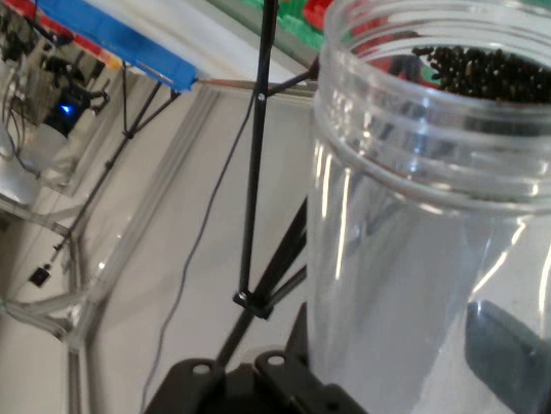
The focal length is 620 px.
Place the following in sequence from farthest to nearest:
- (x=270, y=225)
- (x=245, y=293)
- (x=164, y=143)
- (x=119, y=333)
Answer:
(x=164, y=143), (x=119, y=333), (x=270, y=225), (x=245, y=293)

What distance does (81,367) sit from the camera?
10.722 feet

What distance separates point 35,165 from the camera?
1.689m

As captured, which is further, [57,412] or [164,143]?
[164,143]

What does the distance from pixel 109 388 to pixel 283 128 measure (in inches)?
57.31

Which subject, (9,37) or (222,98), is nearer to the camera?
(222,98)

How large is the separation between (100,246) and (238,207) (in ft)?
5.751

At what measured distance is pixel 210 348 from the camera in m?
2.000

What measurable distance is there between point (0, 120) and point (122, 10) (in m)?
0.594

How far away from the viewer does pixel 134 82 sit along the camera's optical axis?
15.191 ft

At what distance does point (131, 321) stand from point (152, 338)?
389mm

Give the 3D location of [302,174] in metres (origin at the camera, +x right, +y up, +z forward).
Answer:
(0.080, 0.099, 1.857)

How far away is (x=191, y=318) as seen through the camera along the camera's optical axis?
2.244 meters

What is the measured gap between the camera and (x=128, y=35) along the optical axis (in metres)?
2.162

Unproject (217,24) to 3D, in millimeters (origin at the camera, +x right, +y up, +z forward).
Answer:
(-119, 373, 1283)

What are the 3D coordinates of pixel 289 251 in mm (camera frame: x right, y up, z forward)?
(22, -69, 961)

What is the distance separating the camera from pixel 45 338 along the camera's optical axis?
3831 millimetres

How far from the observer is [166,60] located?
7.190ft

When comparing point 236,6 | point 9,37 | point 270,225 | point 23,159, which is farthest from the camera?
point 9,37

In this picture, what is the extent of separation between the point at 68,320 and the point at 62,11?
7.054ft

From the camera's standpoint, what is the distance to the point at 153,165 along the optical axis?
3.409m

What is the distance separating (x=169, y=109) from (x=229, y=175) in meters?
1.270
